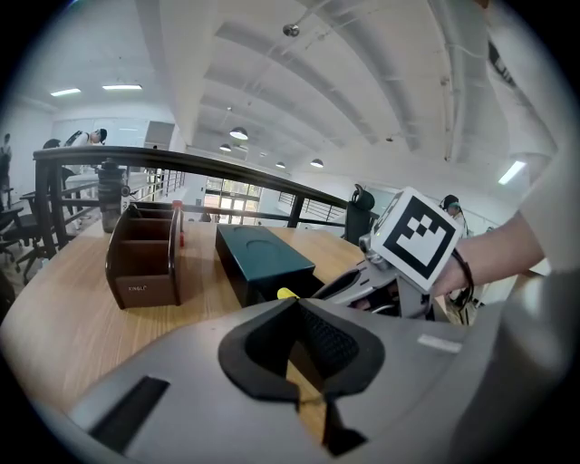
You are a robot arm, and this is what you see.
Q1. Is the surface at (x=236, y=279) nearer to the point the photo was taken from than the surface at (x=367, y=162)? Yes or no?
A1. yes

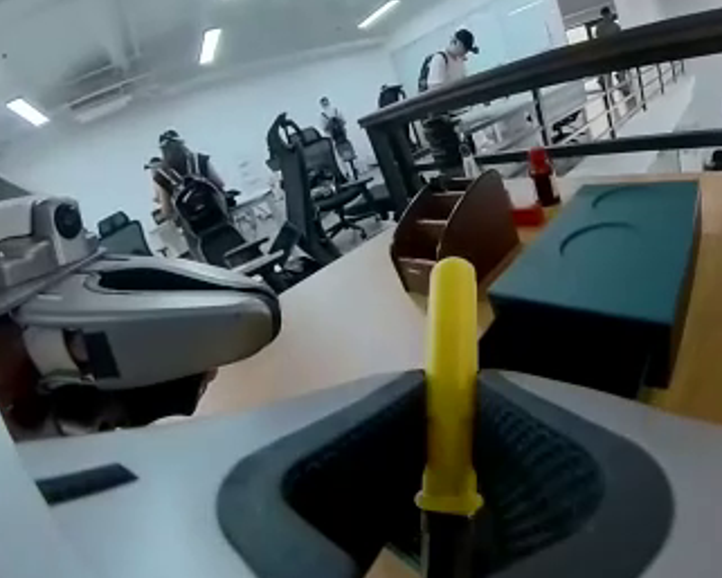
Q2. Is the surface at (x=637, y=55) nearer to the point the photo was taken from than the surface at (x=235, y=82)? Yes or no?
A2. yes

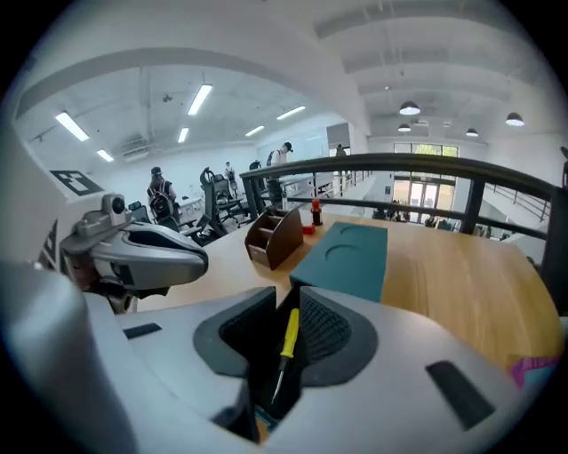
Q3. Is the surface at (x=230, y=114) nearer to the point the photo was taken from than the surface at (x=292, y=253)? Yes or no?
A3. no

